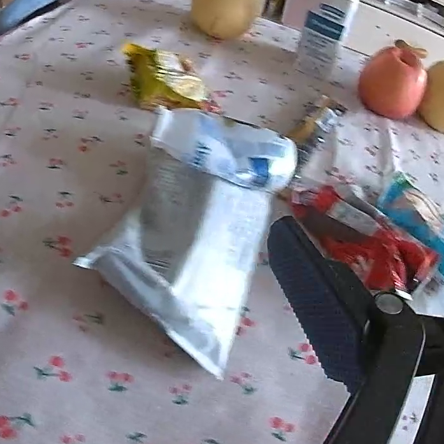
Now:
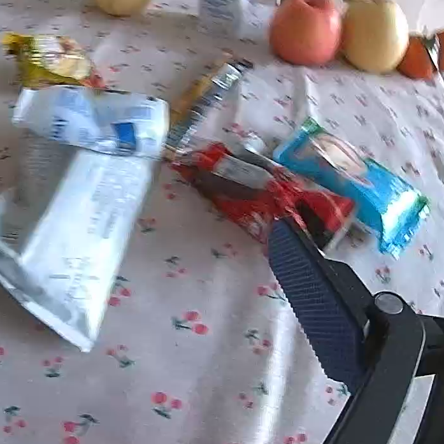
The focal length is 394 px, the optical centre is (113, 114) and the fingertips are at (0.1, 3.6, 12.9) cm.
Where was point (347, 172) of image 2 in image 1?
[434, 227]
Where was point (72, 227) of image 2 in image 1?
[215, 257]
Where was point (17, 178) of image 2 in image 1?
[141, 198]
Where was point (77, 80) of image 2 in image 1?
[197, 103]
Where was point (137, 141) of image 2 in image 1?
[269, 177]
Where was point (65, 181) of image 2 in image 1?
[208, 211]
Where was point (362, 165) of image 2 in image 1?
[442, 222]
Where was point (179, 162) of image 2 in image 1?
[298, 201]
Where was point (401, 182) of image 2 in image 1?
out of view
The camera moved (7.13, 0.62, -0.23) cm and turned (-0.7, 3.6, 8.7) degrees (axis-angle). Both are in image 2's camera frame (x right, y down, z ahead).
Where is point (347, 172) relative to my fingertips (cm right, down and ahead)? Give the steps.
Same point in image 1: (434, 227)
Lens distortion: too large to triangulate
Estimated depth: about 21.0 cm
Right of the camera: about 14.5 cm
Down from the camera: about 3.6 cm
From the fingertips = (right, down, depth) - fingertips = (14.5, 3.6, 21.0) - (0.1, 3.6, 12.9) = (14.4, 0.0, 8.1) cm
Between the fingers? no
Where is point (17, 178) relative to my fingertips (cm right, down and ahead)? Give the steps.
Same point in image 1: (141, 198)
Lens distortion: small
Corrected for the turn = (141, 198) rotated by (0.7, -3.6, -8.7) degrees = (128, 189)
Disparity in x = 128 - 17 = 111 px
Pixels from centre = 128 - 113 = 15 px
Depth = (focal length * move right - pixels from centre * move ahead) / disparity = (394 * 7.13 - 15 * (-0.23)) / 111 = (2809.22 - (-3.45)) / 111 = 2812.67 / 111 = 25.3 cm
Right of the camera: about -6.3 cm
Down from the camera: about 4.2 cm
From the fingertips = (right, down, depth) - fingertips = (-6.3, 4.2, 25.3) - (0.1, 3.6, 12.9) = (-6.4, 0.6, 12.4) cm
Between the fingers? no
